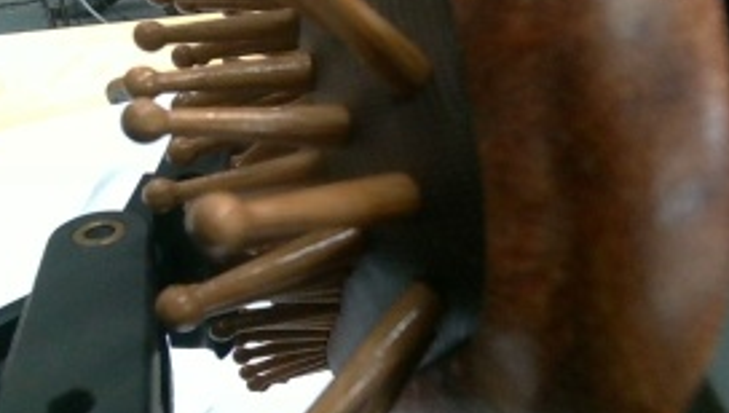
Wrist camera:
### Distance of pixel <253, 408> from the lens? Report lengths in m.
Roughly 0.332 m.

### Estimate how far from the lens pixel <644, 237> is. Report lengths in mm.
Depth: 50 mm.

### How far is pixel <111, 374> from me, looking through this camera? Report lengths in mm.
Around 59 mm.

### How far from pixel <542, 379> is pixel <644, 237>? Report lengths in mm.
I get 17 mm.

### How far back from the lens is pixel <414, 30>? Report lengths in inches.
Around 2.6 in.

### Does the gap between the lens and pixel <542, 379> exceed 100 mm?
No.

